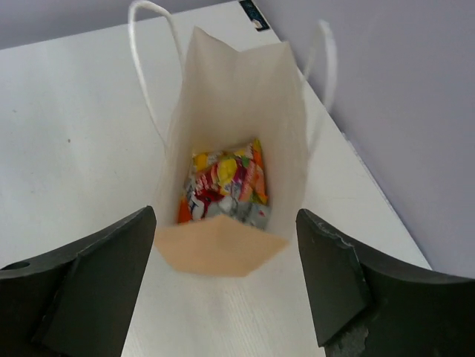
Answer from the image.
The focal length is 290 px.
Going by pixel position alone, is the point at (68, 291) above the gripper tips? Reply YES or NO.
NO
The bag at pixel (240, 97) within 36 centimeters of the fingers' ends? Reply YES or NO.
YES
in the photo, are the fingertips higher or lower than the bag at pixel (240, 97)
lower
